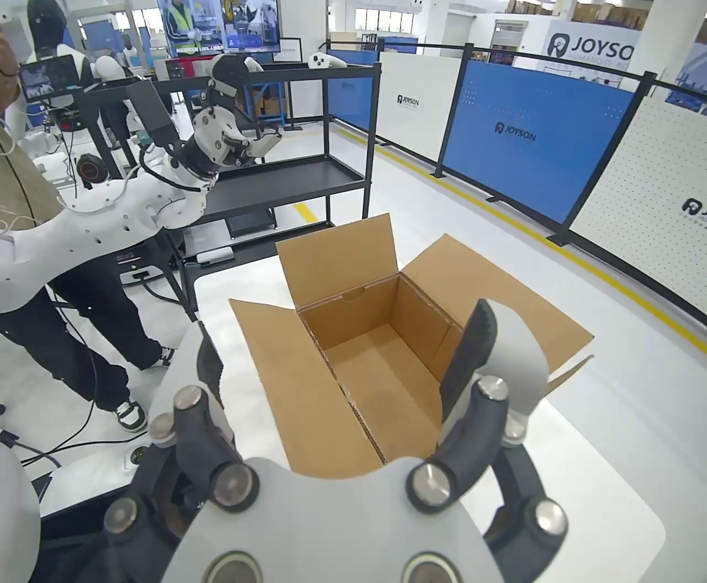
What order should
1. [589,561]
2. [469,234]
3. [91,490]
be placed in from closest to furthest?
1. [589,561]
2. [91,490]
3. [469,234]

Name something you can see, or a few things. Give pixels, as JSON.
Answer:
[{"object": "table", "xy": [236, 295]}]

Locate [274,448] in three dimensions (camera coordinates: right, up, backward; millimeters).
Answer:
(-110, -261, -462)

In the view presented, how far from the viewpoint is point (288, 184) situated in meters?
0.962

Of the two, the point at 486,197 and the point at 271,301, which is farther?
the point at 486,197

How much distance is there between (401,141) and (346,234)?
3474 millimetres

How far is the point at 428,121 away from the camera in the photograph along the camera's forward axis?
2.825 m

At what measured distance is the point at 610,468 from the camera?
1.380 feet

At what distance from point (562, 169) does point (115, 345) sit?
3.040m

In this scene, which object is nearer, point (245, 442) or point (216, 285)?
point (245, 442)

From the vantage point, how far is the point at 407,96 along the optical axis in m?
2.935

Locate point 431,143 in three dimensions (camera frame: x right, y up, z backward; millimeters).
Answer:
(1063, 1751, -2889)

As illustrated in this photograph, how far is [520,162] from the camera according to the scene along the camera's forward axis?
2173 millimetres

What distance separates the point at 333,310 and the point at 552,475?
0.472 metres

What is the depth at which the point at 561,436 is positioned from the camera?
46.2 cm

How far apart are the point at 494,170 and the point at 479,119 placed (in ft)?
1.662

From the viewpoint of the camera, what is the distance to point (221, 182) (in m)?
0.981

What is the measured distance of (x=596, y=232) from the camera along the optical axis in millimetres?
1837
